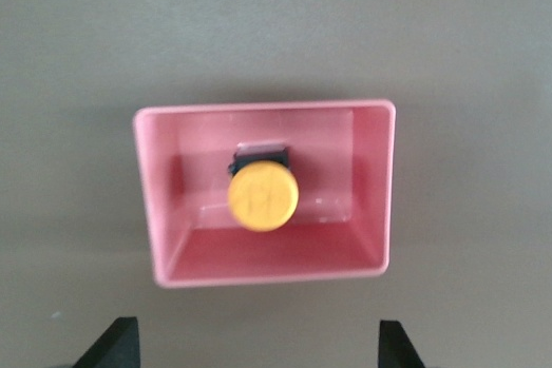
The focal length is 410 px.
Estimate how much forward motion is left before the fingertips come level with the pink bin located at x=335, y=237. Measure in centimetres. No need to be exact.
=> 14
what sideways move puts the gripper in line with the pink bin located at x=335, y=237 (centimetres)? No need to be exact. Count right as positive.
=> 5
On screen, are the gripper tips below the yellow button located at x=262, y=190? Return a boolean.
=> true
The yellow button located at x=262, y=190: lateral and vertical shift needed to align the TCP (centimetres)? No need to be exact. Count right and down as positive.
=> [0, -5]
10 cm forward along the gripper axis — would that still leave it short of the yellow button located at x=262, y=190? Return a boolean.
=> false
